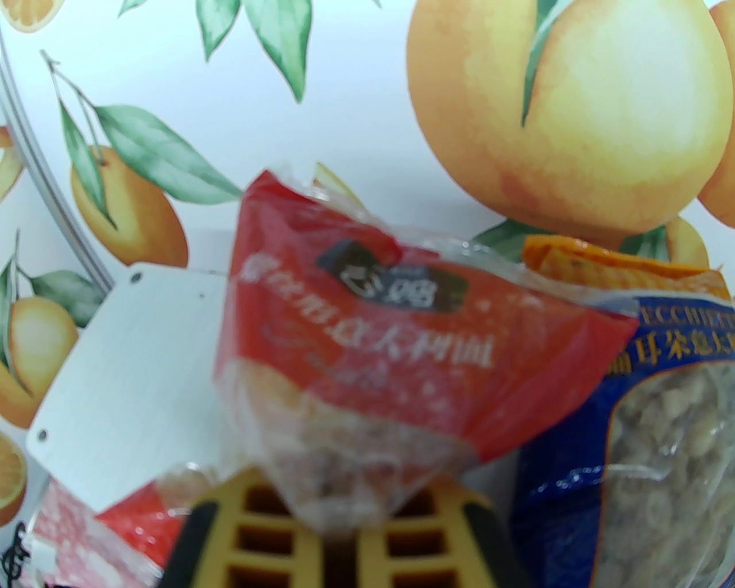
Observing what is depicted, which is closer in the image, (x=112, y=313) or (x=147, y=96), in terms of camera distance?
(x=112, y=313)

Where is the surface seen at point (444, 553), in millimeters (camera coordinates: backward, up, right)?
(-47, -44, 16)

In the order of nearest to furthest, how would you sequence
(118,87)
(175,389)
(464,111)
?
1. (175,389)
2. (464,111)
3. (118,87)

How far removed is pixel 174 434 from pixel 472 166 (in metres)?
0.307

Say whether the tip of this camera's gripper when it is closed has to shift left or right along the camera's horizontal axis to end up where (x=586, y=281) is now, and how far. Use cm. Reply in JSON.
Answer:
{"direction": "right", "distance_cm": 12.4}

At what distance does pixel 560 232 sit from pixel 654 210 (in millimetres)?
108

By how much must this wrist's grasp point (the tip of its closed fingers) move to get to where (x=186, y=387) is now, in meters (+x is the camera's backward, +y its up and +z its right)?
(-0.123, -0.018, -0.098)

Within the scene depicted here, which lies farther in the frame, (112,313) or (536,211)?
(536,211)

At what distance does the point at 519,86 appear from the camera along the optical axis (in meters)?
0.246

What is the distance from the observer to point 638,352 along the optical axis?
0.137 m

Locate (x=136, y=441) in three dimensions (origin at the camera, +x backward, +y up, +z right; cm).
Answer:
(-18.8, -9.8, -12.4)

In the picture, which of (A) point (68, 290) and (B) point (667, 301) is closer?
(B) point (667, 301)

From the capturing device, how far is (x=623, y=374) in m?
0.136

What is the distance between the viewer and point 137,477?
172 millimetres

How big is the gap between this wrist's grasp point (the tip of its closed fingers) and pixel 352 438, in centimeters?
2.1

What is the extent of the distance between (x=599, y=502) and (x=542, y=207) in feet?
0.897

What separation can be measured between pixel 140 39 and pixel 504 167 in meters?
0.390

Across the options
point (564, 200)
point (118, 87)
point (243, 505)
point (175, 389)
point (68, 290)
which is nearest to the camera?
point (243, 505)

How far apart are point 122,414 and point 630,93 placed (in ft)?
1.431

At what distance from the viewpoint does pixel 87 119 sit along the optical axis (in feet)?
1.314

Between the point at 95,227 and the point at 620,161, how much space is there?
76.9 centimetres

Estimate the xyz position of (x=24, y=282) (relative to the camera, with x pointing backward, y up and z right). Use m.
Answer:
(-0.514, -0.008, -0.594)

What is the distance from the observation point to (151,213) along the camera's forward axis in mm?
505

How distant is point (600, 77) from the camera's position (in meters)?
0.209

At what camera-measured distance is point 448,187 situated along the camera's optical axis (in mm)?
338

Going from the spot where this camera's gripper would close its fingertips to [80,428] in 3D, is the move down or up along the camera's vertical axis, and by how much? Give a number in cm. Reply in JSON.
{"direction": "down", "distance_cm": 5.3}

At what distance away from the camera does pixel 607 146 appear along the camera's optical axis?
0.812 feet
